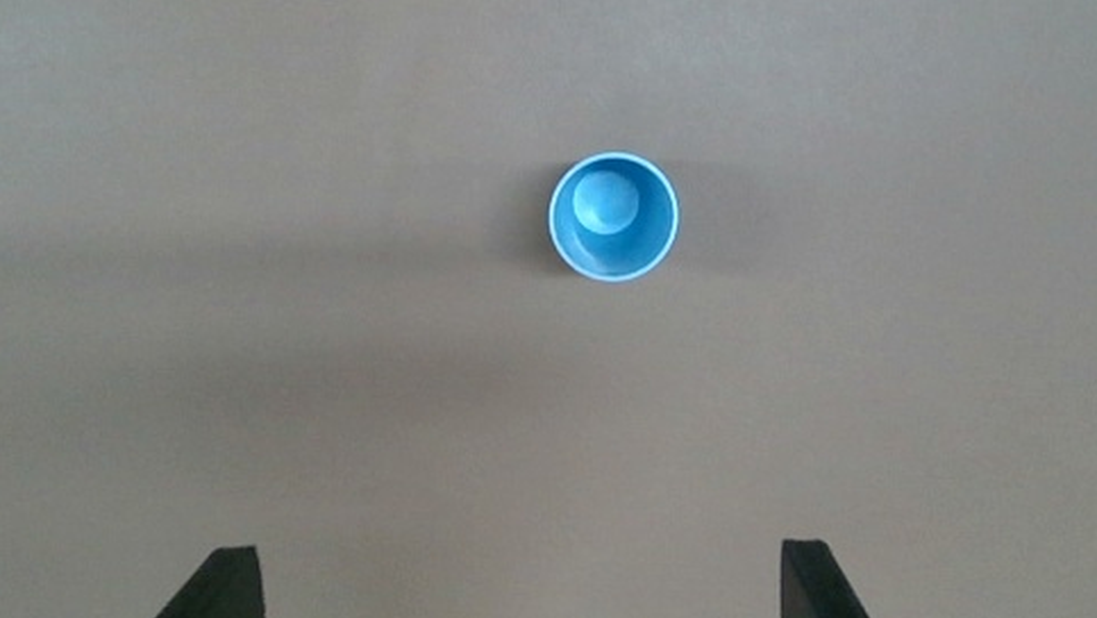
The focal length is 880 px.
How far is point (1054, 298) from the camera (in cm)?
65.3
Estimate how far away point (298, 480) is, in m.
0.670
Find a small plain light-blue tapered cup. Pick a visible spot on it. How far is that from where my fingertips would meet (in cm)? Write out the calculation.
Where the fingertips would meet: at (522, 557), depth ~ 16.4 cm
Small plain light-blue tapered cup: at (616, 216), depth ~ 62.4 cm
Forward = object depth - fingertip depth = 62.4 - 16.4 = 46.0 cm
Right of the fingertips ~ 3.6 cm
Down from the fingertips ~ -7.4 cm
Straight-line distance = sqrt(forward**2 + right**2 + down**2) = sqrt(46.0**2 + 3.6**2 + (-7.4)**2) = 46.7 cm
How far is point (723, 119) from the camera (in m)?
0.634
